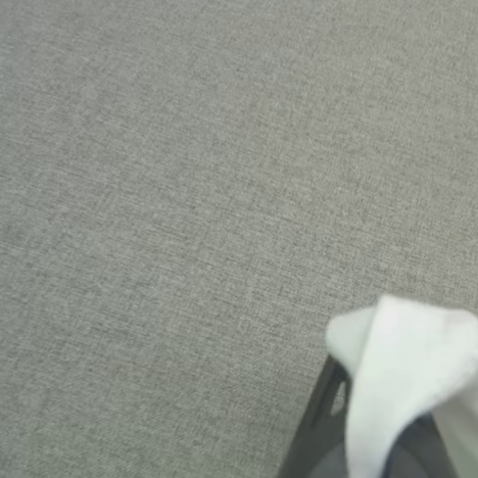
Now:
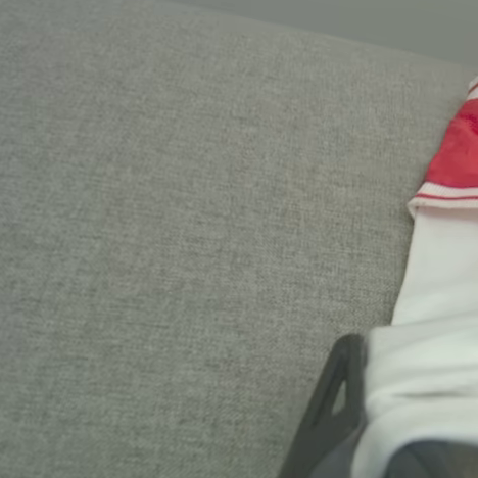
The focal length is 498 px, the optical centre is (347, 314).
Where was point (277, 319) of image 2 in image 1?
[424, 50]
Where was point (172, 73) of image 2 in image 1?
out of view
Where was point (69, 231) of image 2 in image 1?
out of view
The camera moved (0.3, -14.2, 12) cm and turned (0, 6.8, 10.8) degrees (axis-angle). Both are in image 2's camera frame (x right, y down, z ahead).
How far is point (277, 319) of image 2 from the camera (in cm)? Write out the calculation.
In image 1: (424, 50)
Lens distortion: small
Corrected for the turn = (424, 50) rotated by (0, -6.8, -10.8) degrees = (314, 47)
Parallax in y = 47 - 319 = -272 px
Pixels from centre = 47 - 314 = -267 px
Depth = (focal length * move down - pixels from centre * move ahead) / parallax = (498 * (-14.2) - (-267) * 12) / (-272) = (-7071.6 - (-3204)) / (-272) = -3867.6 / (-272) = 14.2 cm
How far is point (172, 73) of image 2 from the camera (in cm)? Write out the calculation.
In image 1: out of view, so can't triangulate
Depth ≈ 19.3 cm
